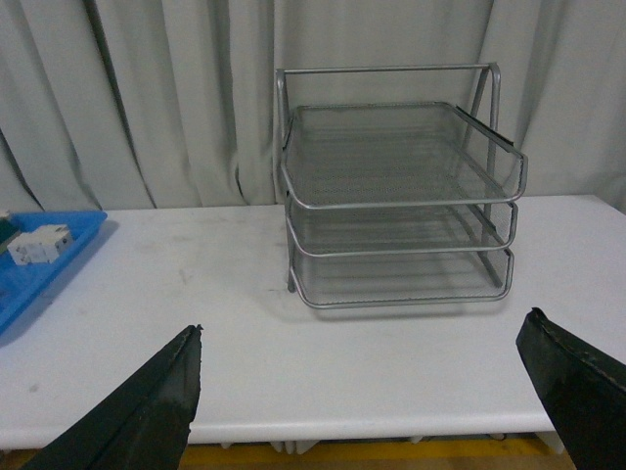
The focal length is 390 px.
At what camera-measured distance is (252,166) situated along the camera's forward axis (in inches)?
26.93

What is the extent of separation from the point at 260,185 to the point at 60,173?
14.47 inches

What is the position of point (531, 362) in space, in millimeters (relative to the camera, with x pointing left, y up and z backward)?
(-54, -30, -96)

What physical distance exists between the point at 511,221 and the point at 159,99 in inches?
21.44

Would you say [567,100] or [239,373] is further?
[567,100]

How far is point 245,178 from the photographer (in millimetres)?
697

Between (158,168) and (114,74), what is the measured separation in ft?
0.53

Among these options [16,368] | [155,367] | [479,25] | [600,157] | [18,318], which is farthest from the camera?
[600,157]

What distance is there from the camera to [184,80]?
1.949ft

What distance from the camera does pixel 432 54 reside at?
0.60 m

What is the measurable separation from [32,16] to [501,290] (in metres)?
0.73

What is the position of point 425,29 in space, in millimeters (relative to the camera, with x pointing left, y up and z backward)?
(-170, 316, -582)

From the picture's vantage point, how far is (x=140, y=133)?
0.64 metres

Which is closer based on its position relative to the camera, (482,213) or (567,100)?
(482,213)

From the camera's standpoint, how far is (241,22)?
56.1 centimetres

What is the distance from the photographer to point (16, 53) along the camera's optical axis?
1.910ft

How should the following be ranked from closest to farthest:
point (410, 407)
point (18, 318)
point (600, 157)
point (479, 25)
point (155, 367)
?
point (155, 367), point (410, 407), point (18, 318), point (479, 25), point (600, 157)

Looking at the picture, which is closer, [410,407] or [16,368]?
[410,407]

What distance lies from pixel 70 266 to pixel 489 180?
0.62 metres

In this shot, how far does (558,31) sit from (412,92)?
0.737 feet

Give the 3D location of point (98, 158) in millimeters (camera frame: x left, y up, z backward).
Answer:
(375, 142, -675)

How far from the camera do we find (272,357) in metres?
0.44

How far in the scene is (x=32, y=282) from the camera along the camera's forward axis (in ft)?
1.71
